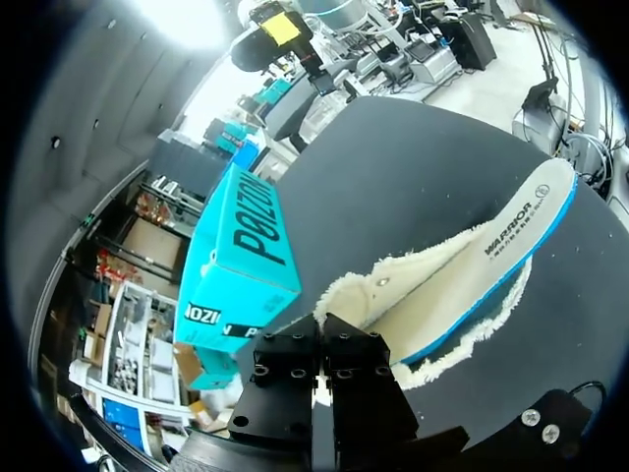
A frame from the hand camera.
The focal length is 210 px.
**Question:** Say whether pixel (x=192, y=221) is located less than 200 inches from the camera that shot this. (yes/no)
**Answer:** Yes

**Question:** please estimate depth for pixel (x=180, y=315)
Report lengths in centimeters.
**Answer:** Pixel (x=180, y=315) sits about 38.6 centimeters away.

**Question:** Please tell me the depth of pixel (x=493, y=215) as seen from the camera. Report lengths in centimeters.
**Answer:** Around 16.6 centimeters.

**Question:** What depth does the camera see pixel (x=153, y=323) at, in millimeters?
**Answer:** Roughly 1592 millimeters.

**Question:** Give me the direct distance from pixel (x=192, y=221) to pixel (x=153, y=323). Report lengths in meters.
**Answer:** About 2.305 meters.

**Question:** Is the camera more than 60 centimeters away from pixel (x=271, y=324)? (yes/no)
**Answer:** No

